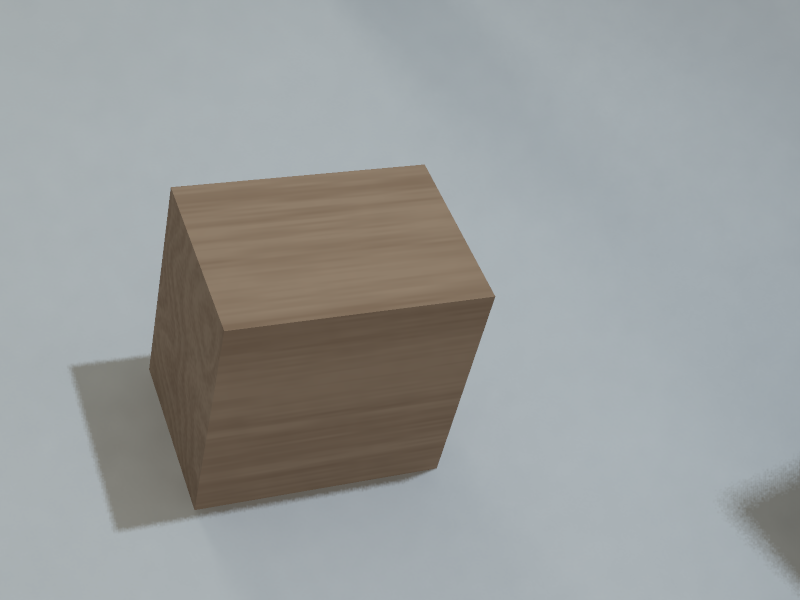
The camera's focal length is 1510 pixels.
Query: Please estimate how far the surface at column 690, row 407 lies from the block seen at column 312, row 330. I need it in meters.
Result: From the surface at column 690, row 407 to the block seen at column 312, row 330 it is 0.140 m.
Query: Tell me how far it is between the surface at column 313, row 248 and the surface at column 180, row 33. I need it in meters.
Result: The distance of the surface at column 313, row 248 from the surface at column 180, row 33 is about 0.182 m.
Query: what is distance of the block seen at column 312, row 330 to the camera
I need it in meters.
Result: The scene depth at the block seen at column 312, row 330 is 0.335 m.
Query: I need to know which of the surface at column 402, row 183 and the surface at column 180, row 33 is farther from the camera.
Result: Measured from the camera, the farther of the surface at column 402, row 183 and the surface at column 180, row 33 is the surface at column 180, row 33.
Query: From where this photo was taken, how far away is the surface at column 313, row 248 in meters?
Result: The surface at column 313, row 248 appears at a camera distance of 0.349 m.
Query: Tell me how far into the scene the surface at column 407, row 276 sits, measured from the camera. I need it in meters.
Result: The distance between the lens and the surface at column 407, row 276 is 0.348 m.
Query: How far is the surface at column 51, row 407 from me, looking through this camera in meters?
Result: The distance from the camera to the surface at column 51, row 407 is 0.383 m.
